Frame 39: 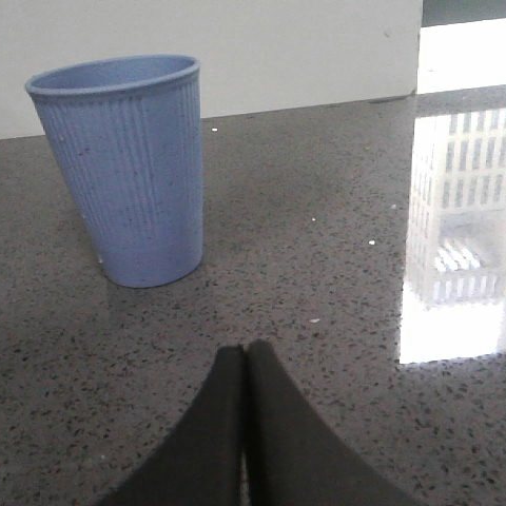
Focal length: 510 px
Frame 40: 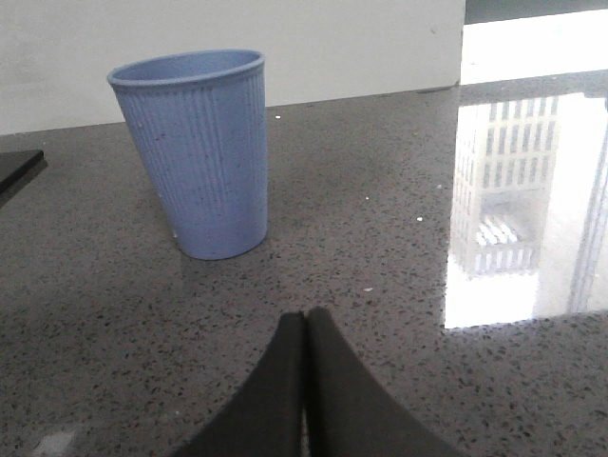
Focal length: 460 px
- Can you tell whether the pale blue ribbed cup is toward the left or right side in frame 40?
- left
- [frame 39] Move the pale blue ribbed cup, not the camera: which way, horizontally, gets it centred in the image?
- right
